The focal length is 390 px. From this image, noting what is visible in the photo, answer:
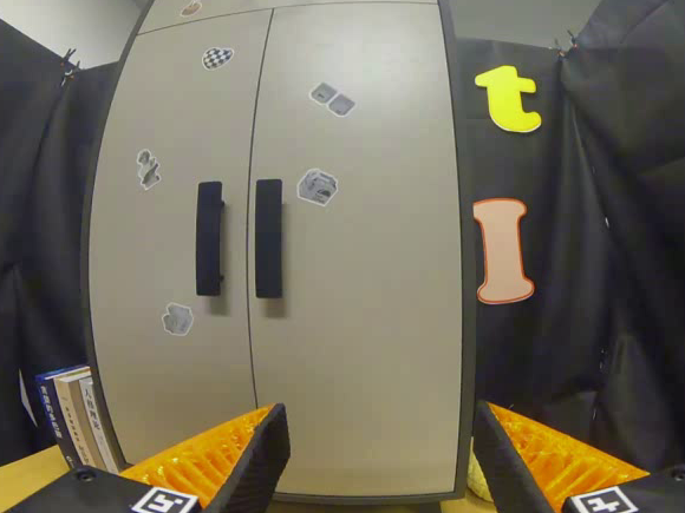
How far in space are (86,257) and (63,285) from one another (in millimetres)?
816

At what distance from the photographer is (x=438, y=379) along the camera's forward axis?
0.414m

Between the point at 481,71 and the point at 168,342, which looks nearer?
the point at 168,342

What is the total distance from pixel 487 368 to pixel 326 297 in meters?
0.702

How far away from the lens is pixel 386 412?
0.421 meters

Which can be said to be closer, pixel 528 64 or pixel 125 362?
pixel 125 362

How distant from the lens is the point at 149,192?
1.514 feet

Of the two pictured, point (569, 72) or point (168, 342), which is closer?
point (168, 342)

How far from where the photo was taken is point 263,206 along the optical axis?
1.355 feet

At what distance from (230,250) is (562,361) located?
888 mm

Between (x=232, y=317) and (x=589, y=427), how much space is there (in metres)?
1.019

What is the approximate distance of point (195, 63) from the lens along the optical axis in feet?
1.529

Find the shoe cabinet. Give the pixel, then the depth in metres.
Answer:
(287, 230), 0.437 metres

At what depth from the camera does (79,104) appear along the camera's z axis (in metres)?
1.028

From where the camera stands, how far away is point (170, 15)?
48.0cm

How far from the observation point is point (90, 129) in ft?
3.435

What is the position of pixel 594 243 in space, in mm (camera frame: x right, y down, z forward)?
(631, -35, 798)

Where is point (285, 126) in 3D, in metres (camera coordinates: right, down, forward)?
(-0.075, -0.183, 0.444)
